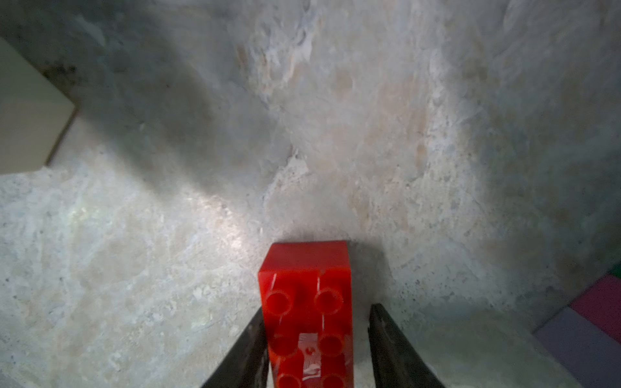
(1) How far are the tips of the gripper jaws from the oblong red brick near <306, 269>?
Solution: 1.4 in
